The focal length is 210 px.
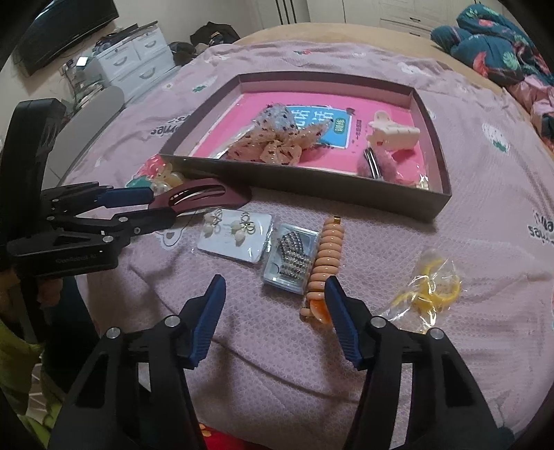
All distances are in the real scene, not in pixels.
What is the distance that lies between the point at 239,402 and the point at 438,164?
271 mm

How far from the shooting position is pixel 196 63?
0.52 meters

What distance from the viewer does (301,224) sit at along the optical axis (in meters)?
0.17

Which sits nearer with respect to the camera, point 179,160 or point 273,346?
point 273,346

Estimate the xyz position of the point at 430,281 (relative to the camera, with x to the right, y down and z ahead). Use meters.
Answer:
(0.110, 0.038, 0.118)

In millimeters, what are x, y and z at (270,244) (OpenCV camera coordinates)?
(-4, 13, 160)

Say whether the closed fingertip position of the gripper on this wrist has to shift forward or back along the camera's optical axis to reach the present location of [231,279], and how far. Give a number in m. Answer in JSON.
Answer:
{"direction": "forward", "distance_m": 0.032}

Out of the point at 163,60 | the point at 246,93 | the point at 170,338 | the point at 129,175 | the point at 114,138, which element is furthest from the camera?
the point at 163,60

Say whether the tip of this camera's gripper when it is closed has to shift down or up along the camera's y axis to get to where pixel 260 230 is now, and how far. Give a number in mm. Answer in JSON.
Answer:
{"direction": "up", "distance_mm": 34}

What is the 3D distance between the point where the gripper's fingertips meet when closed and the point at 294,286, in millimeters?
16

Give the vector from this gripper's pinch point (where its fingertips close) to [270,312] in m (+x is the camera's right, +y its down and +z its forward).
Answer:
(-0.004, 0.024, 0.016)

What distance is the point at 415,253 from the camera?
0.14 metres

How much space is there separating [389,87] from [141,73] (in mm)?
1453

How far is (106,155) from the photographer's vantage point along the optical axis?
0.34m

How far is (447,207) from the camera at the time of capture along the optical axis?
0.516ft

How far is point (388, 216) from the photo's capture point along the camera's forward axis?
0.545 feet

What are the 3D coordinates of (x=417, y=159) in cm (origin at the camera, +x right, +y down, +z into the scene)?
(16.0, -7.7, 19.2)

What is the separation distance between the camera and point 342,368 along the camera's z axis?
0.11 metres

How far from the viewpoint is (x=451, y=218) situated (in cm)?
15.1

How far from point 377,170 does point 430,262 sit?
91 mm

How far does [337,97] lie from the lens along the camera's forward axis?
279 mm

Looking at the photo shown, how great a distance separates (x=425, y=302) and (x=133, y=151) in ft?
1.47

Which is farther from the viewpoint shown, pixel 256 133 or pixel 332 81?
pixel 332 81

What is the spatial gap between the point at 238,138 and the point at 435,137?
221 millimetres

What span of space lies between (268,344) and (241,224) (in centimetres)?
9.5

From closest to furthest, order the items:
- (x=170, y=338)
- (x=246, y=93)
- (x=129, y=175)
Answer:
(x=170, y=338) → (x=129, y=175) → (x=246, y=93)

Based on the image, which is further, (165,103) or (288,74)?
(165,103)
